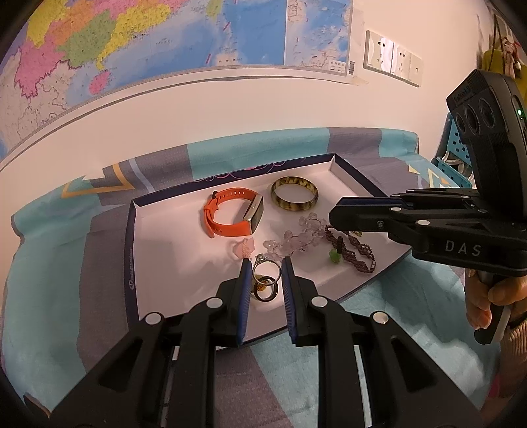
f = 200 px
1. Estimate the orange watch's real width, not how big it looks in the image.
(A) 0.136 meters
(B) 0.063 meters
(B)
